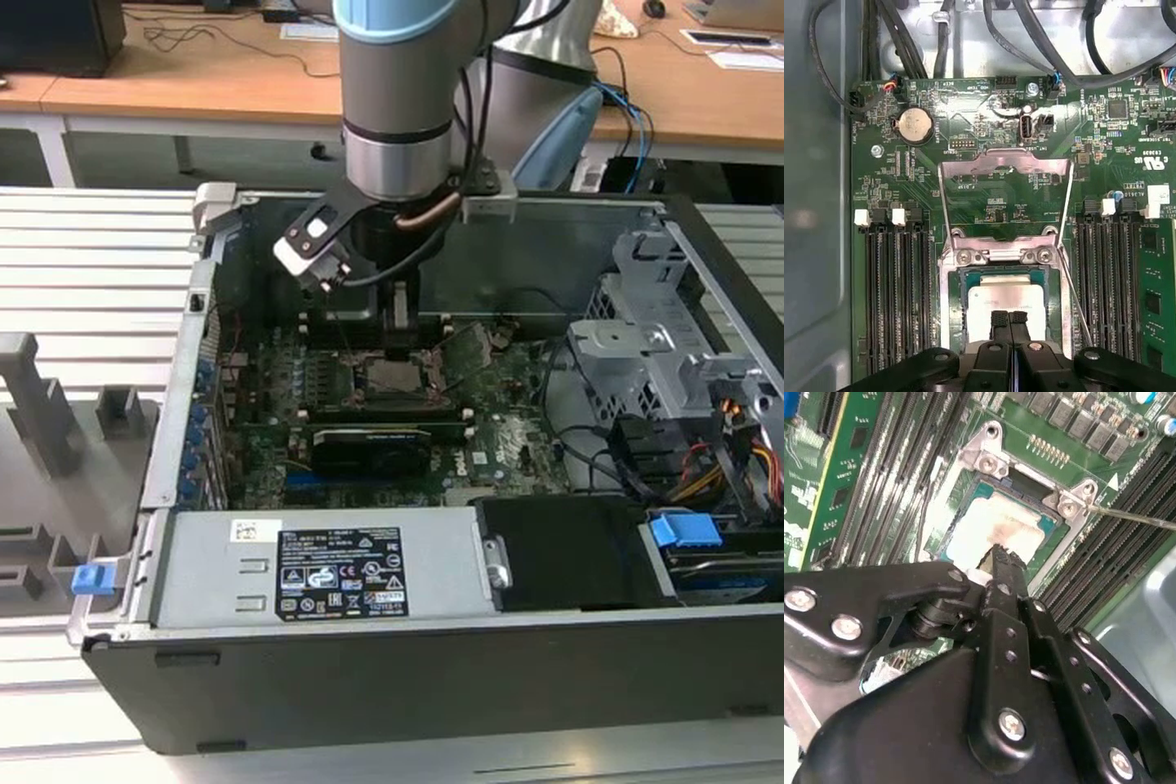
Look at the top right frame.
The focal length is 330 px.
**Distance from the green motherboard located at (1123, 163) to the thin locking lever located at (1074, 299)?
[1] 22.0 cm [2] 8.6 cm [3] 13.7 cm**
2

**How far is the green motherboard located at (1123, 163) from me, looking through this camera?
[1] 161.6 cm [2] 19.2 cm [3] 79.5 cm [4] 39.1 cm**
2

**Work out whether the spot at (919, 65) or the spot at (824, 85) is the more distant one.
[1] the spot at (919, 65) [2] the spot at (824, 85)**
1

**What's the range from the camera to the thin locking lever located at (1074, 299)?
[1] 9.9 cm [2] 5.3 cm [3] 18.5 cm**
3

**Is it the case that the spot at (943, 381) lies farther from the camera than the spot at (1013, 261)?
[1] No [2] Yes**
1

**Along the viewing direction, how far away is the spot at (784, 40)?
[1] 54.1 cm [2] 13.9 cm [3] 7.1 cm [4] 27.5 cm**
2

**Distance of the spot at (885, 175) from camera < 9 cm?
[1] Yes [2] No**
2

